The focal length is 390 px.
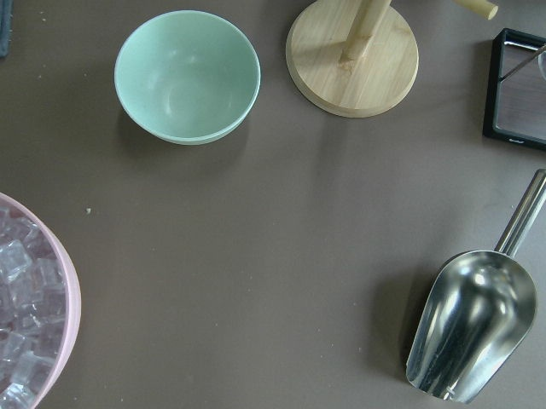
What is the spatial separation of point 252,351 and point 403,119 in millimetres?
292

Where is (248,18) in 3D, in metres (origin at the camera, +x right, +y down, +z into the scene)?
(-0.029, -0.211, 0.449)

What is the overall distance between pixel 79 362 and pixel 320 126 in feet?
1.084

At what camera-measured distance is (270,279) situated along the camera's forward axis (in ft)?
1.278

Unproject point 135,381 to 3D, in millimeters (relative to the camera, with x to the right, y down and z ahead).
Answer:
(-127, 163, 361)

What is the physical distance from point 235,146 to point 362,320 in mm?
218

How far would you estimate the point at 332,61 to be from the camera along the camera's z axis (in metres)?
0.431

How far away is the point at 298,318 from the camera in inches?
15.11

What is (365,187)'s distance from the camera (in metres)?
0.417

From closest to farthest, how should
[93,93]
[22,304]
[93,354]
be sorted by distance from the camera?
[22,304]
[93,354]
[93,93]

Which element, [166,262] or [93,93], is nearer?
[166,262]

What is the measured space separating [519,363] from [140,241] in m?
0.395

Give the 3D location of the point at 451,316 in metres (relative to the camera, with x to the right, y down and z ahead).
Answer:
(0.168, 0.107, 0.373)

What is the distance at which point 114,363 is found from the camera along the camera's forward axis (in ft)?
1.190

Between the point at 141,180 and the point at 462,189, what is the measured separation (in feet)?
1.113

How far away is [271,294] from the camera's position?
15.22 inches

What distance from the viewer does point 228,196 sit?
404mm

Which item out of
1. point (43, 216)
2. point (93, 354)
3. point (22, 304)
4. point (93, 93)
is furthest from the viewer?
point (93, 93)

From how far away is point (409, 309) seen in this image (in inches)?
15.52

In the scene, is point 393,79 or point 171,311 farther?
point 393,79

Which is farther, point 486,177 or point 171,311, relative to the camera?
point 486,177

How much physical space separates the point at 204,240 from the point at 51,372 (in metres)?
0.167

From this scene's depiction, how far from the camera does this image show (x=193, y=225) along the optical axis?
39.5 cm
